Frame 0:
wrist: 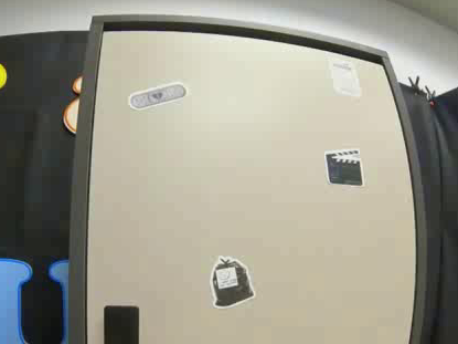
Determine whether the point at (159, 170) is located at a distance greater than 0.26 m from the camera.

yes

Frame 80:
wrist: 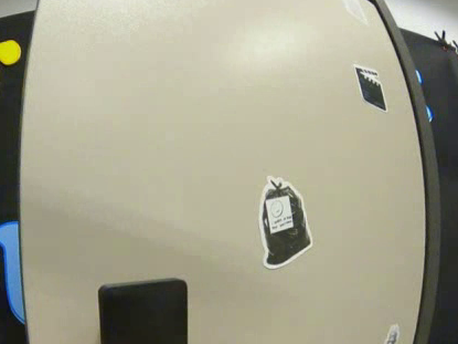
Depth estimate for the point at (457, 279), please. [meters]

Depth: 0.886 m.

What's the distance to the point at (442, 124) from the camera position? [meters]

Somewhere near 0.977 m.

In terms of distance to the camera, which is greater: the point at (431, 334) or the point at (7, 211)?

Probably the point at (431, 334).

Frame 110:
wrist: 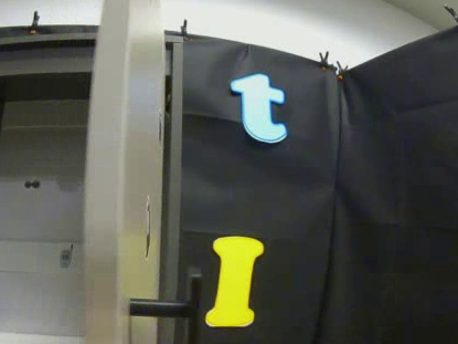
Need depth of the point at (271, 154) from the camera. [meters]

1.154 m, roughly.

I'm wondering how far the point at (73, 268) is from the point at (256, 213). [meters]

Around 0.591 m.

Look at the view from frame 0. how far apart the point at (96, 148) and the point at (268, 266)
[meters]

0.209 m

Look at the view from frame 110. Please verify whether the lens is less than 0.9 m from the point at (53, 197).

yes

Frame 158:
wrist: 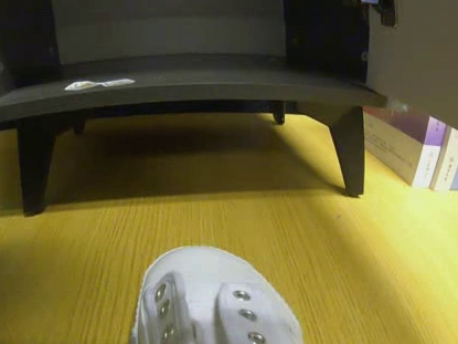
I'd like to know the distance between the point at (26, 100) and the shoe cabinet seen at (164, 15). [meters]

It comes to 0.325 m.

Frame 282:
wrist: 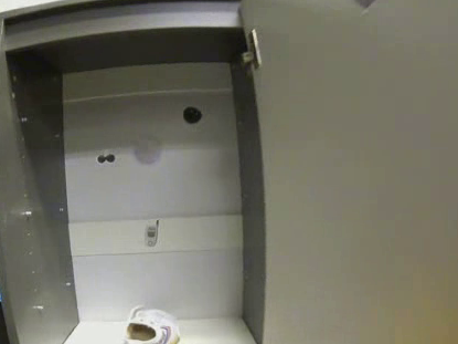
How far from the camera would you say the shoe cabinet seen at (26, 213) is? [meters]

The camera is 0.444 m from the shoe cabinet seen at (26, 213).

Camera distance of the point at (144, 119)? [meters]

That's 0.695 m.

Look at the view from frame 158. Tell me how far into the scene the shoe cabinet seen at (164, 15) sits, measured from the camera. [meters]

Its depth is about 0.487 m.

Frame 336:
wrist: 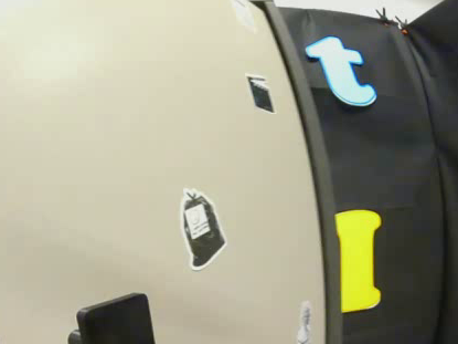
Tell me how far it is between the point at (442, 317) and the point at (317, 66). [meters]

Somewhere around 0.940 m.

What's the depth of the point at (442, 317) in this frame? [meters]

Maybe 0.926 m.

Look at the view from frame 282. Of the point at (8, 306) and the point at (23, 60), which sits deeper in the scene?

That would be the point at (23, 60).

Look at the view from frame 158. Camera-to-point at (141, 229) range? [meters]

About 0.280 m from the camera.

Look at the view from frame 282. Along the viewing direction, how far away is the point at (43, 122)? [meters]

Approximately 0.554 m.

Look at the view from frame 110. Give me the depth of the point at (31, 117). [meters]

The point at (31, 117) sits about 0.709 m away.

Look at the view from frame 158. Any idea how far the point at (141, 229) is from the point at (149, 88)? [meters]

Roughly 0.126 m in a straight line.

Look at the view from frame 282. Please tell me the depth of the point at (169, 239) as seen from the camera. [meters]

It's 0.674 m away.

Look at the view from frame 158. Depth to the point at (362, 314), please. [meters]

Somewhere near 0.204 m.

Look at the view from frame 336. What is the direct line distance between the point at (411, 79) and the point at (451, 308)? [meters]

Close to 0.823 m.

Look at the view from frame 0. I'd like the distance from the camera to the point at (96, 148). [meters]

Roughly 0.337 m from the viewpoint.

